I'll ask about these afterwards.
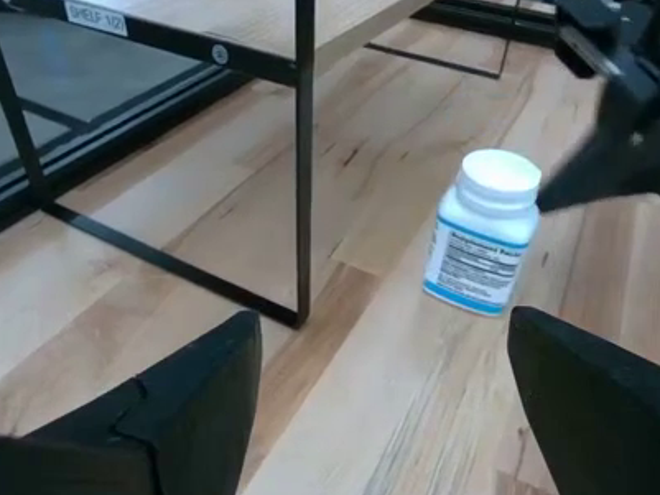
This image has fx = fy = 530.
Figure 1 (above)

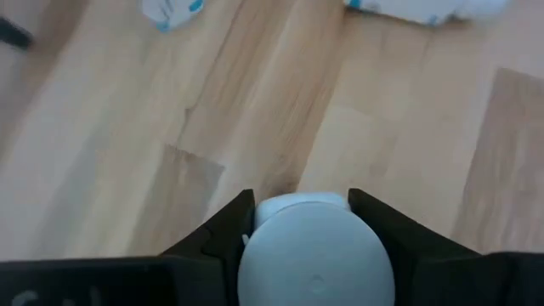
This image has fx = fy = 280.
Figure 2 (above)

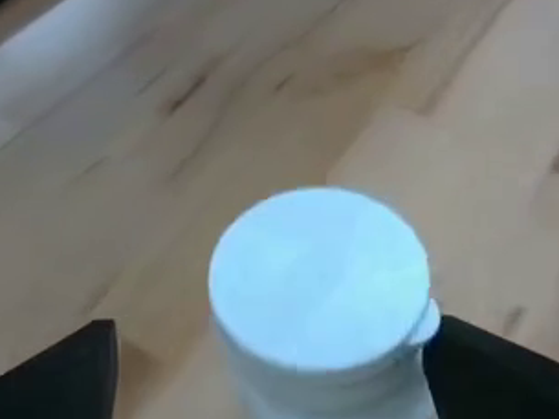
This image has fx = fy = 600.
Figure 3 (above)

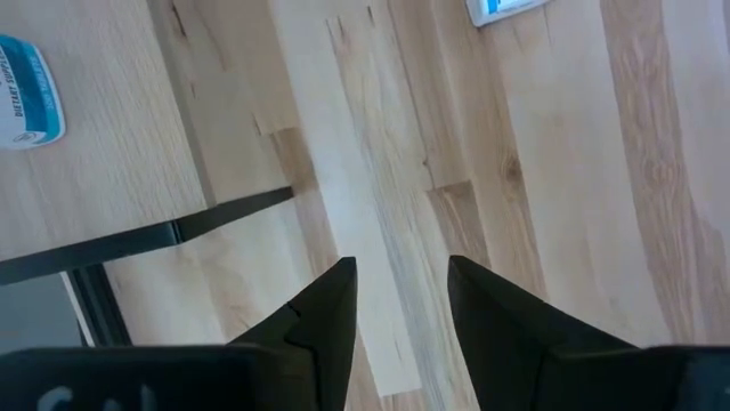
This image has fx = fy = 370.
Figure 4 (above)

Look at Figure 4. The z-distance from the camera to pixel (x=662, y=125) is 308 mm.
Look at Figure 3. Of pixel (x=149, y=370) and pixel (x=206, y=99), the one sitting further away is pixel (x=206, y=99).
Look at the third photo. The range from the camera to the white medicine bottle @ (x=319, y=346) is 95 mm.
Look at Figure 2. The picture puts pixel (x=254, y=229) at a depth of 91 mm.
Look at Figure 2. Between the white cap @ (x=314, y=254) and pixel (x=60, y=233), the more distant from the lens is pixel (x=60, y=233).
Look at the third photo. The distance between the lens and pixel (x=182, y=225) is 222 mm.
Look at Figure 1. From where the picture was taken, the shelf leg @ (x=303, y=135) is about 223 mm away.
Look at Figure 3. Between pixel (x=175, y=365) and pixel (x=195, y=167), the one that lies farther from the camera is pixel (x=195, y=167).
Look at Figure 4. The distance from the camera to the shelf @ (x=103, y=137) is 187 mm.
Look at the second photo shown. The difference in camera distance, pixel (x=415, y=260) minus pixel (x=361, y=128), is -102 mm.
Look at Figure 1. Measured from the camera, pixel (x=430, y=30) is 673 mm away.
